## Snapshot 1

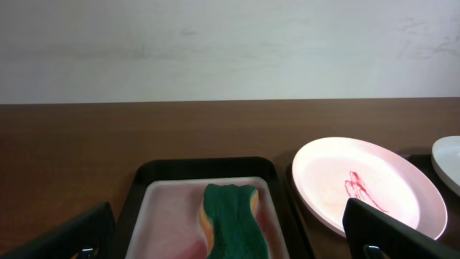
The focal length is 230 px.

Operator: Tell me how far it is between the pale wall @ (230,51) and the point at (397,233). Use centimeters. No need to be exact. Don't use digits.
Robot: fifty-six centimetres
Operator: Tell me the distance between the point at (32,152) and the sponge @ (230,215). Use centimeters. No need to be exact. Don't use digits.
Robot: thirty-nine centimetres
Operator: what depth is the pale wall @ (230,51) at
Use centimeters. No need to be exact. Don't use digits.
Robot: fifty-eight centimetres
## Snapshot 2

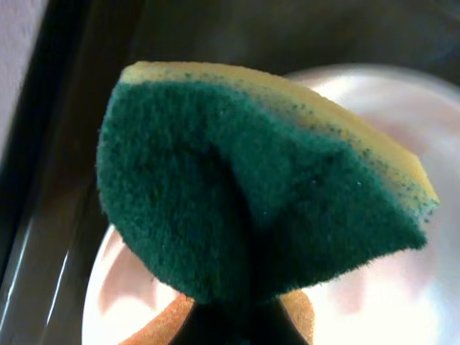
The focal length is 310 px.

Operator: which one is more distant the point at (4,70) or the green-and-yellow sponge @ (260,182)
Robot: the point at (4,70)
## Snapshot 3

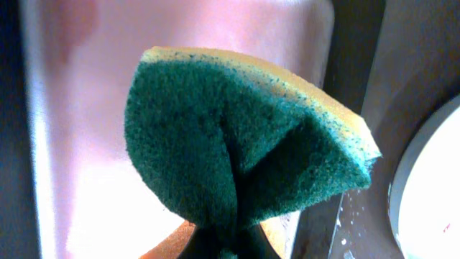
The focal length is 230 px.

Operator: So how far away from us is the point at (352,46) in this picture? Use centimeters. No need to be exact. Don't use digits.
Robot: fifteen centimetres
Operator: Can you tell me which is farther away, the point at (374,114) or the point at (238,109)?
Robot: the point at (374,114)
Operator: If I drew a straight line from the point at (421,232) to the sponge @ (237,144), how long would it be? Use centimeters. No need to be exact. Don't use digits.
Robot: twenty-one centimetres
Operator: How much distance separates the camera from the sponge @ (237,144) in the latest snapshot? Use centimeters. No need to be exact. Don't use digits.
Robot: seven centimetres
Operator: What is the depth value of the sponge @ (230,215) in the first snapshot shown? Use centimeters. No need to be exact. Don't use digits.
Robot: twenty-six centimetres
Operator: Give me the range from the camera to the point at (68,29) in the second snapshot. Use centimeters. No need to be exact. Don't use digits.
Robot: ten centimetres
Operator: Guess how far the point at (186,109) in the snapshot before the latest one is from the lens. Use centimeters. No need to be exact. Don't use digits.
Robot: seven centimetres
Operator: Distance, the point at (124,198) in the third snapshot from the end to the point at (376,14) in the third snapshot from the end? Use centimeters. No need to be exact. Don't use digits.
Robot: sixty-seven centimetres
